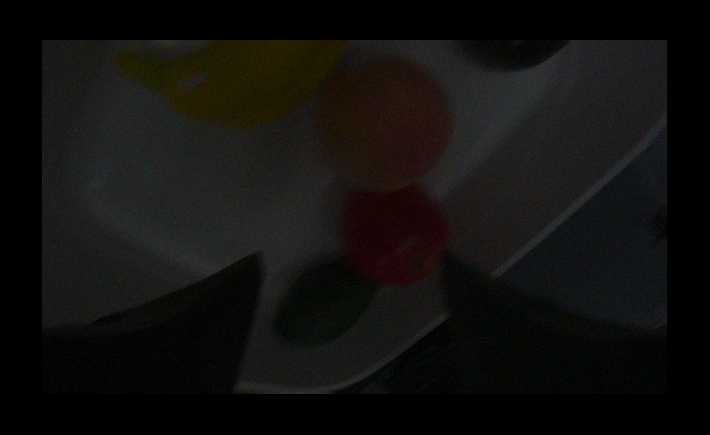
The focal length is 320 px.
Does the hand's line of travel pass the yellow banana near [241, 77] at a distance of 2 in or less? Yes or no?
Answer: No.
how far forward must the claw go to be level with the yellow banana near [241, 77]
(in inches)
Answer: About 2.0 in.
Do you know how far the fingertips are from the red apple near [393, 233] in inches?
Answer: About 2.4 in.
